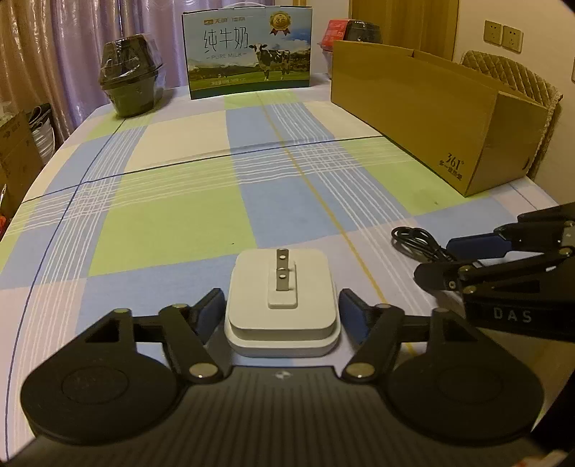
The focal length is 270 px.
Between the white plug charger at (309, 273) and the milk carton at (248, 54), the nearer to the camera turns out to be the white plug charger.
The camera is separated from the open cardboard box at (431, 108) by 26 cm.
Relative to the camera, the spot at (75, 82) sits at a depth of 99 cm.
